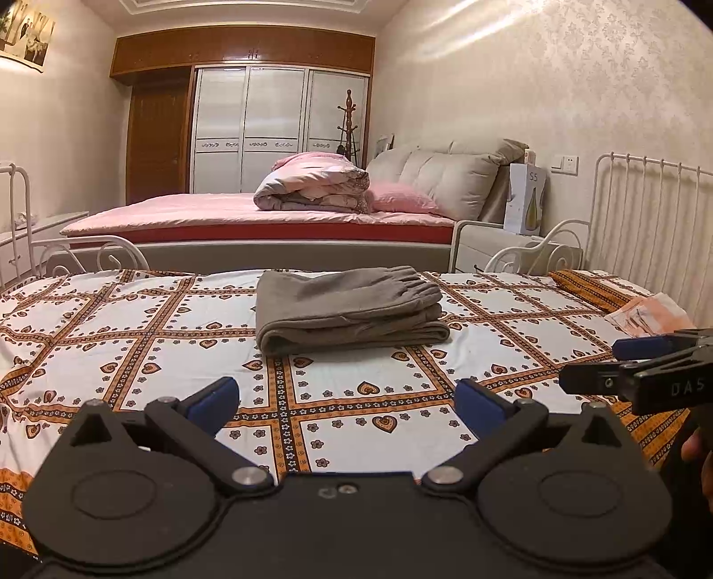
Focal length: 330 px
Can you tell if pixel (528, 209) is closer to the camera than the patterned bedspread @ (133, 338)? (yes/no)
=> No
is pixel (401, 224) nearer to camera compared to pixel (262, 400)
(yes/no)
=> No
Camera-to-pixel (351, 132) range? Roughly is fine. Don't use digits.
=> Three hundred fifty-four centimetres
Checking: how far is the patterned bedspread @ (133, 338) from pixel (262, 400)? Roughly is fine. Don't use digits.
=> Twenty-five centimetres
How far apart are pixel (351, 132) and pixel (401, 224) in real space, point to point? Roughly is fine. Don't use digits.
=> Two hundred sixty-eight centimetres
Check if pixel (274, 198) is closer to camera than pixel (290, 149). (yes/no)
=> Yes
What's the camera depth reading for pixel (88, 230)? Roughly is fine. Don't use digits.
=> One hundred seven centimetres
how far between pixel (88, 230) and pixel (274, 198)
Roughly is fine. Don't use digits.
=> Eighty-seven centimetres
